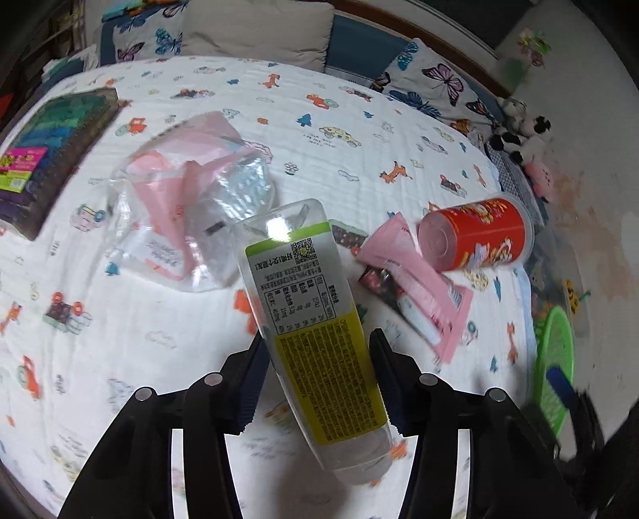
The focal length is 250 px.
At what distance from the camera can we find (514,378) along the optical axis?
0.213 metres

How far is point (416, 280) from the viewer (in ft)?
0.538

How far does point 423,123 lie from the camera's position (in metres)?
0.349

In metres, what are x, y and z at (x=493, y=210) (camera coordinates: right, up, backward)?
(0.167, 0.058, -0.188)

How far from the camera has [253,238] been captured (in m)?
0.095

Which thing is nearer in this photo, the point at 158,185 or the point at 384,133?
the point at 158,185

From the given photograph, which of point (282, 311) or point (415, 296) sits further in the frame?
point (415, 296)

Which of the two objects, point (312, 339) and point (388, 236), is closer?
point (312, 339)

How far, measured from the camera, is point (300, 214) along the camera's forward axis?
0.099 meters

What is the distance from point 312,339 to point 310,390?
23mm

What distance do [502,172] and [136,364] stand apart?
1.332 m

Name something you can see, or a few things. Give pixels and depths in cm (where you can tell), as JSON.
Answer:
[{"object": "green mesh basket", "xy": [553, 355]}, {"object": "clear plastic bottle", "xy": [312, 319]}, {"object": "red snack canister", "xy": [477, 236], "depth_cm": 17.8}]

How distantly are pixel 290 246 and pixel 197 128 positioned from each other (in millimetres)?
112

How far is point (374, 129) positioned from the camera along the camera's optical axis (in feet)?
0.934

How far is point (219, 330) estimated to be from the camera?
15.1 centimetres

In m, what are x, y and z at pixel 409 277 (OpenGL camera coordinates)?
(0.063, -0.004, -0.164)

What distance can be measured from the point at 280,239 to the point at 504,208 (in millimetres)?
228

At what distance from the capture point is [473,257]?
0.183m
